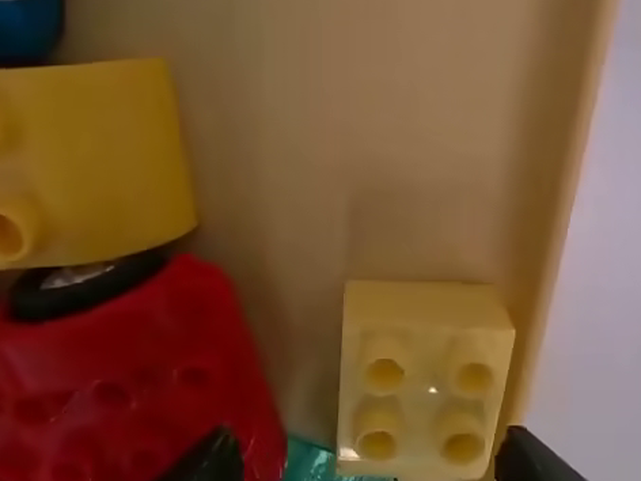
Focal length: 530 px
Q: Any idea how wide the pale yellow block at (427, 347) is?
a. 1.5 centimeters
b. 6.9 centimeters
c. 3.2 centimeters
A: c
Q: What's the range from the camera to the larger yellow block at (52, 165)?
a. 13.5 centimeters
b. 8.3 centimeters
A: b
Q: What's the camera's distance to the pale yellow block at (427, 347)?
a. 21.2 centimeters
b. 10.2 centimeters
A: b
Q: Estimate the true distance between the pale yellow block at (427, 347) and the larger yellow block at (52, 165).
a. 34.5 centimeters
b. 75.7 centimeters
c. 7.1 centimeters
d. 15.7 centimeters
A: c
